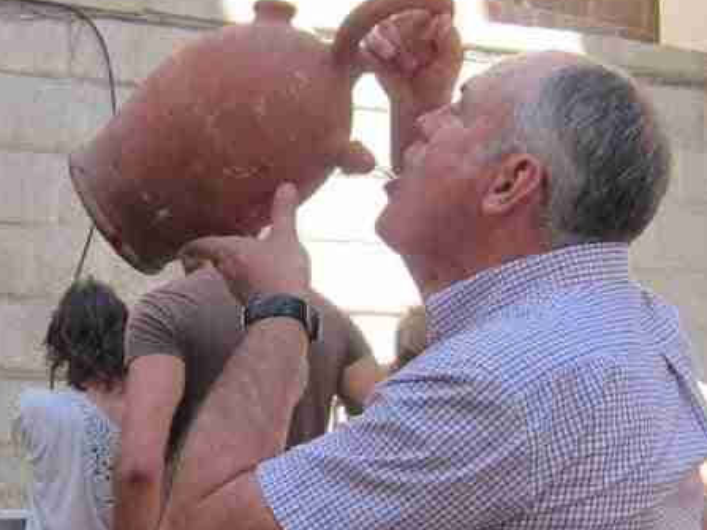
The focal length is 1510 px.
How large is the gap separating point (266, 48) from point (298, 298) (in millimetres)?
474

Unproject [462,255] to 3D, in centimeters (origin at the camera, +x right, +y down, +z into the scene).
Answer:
(12, -1, 166)

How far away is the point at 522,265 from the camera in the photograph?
1.63 metres

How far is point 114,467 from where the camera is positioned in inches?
119

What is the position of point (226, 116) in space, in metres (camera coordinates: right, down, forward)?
(-0.17, -0.20, 2.02)

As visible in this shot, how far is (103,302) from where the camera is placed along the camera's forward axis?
12.1ft

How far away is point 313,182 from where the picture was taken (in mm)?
2072

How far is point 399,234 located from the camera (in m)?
1.69

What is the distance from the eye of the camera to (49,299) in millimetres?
7446

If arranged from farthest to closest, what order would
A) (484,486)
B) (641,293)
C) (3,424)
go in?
(3,424) → (641,293) → (484,486)

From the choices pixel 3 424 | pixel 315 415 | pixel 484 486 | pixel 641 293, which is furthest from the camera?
pixel 3 424

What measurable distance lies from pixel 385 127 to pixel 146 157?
19.9ft

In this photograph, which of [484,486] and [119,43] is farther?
[119,43]

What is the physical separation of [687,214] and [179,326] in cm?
701

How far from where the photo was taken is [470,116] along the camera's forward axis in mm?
1660

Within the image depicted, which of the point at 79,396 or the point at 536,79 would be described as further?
the point at 79,396

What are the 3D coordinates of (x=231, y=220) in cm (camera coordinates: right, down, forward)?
(-17, -6, 207)

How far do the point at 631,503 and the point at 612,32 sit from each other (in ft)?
41.5

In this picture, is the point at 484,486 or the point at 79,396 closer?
the point at 484,486

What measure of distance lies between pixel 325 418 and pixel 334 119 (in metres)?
1.45

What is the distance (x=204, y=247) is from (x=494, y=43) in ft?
23.1

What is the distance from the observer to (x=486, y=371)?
1484mm

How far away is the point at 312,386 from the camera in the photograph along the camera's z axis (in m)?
3.35
